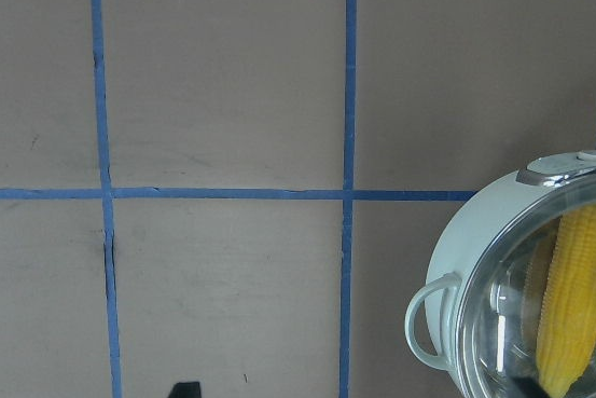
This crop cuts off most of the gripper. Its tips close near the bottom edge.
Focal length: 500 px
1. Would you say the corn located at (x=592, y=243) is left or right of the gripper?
right
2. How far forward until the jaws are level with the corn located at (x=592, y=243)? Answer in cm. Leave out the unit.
23.6
